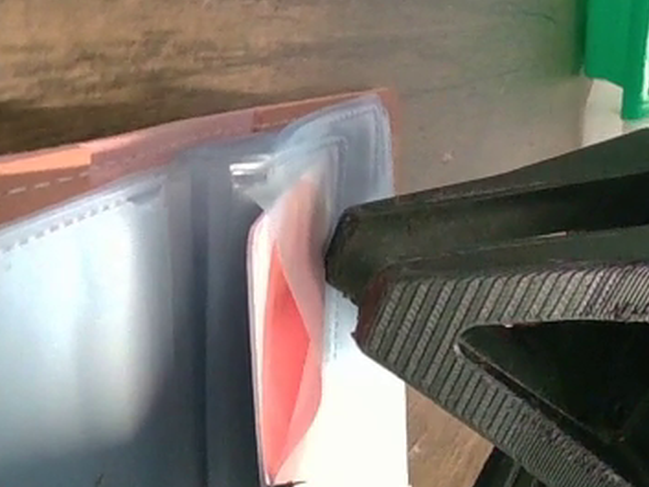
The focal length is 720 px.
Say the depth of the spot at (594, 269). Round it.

~0.11 m

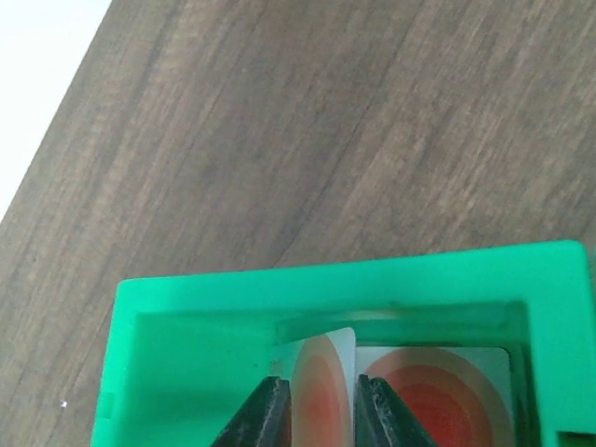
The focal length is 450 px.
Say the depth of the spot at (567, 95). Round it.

~0.16 m

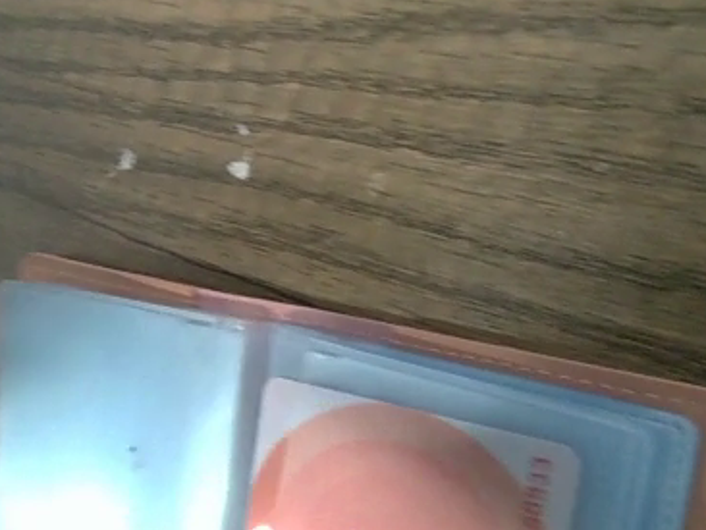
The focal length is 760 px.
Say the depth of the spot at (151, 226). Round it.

~0.16 m

